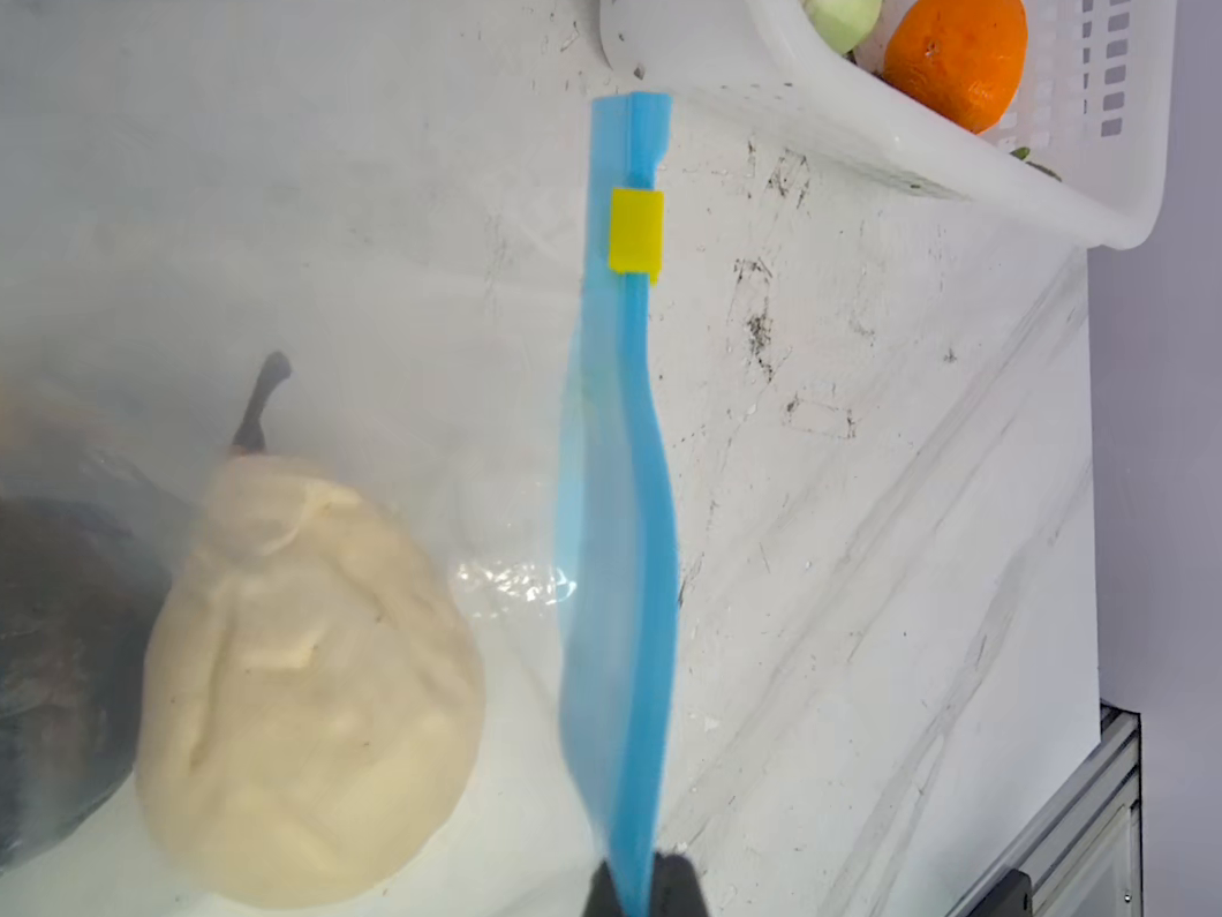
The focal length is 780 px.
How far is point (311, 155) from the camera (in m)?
0.210
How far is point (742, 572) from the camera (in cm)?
32.7
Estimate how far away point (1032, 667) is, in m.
0.513
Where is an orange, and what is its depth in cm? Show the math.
Pixel: (957, 47)
Endpoints: (907, 13), (1020, 78)
Apparent span = sqrt((1020 - 907)^2 + (78 - 13)^2) = 130 px
Actual span: about 5.5 cm
Distance = focal length * actual span / apparent span = 780 * 5.5 / 130 = 33.0 cm
